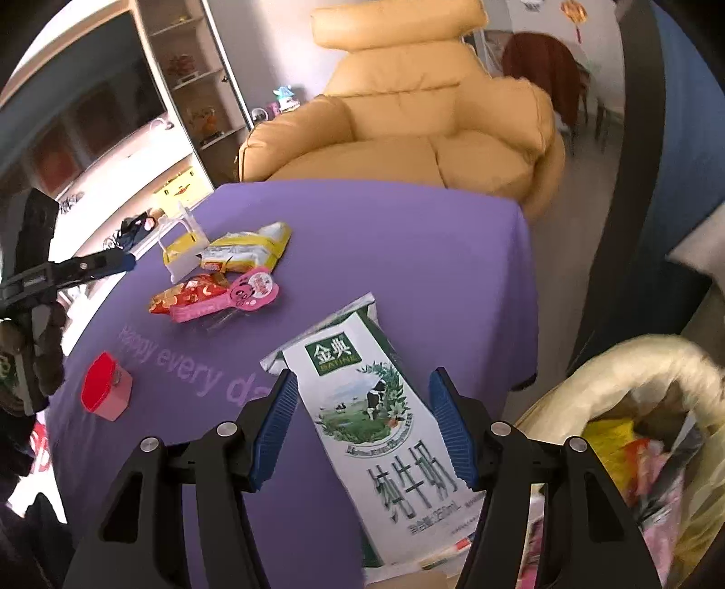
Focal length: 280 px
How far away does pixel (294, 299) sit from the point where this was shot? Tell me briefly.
The camera is separated from pixel (294, 299) by 23.1cm.
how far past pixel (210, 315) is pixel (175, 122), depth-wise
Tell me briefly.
Pixel (175, 122) sits deeper in the scene than pixel (210, 315), by 88.8cm.
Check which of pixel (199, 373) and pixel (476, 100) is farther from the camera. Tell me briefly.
Measured from the camera, the farther of pixel (199, 373) and pixel (476, 100) is pixel (476, 100).
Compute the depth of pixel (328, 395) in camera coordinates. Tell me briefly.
From where the picture was taken, pixel (328, 395) is about 13.4cm away.
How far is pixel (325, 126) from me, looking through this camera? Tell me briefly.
From the viewpoint of this photo, pixel (325, 126) is 65.0cm away.
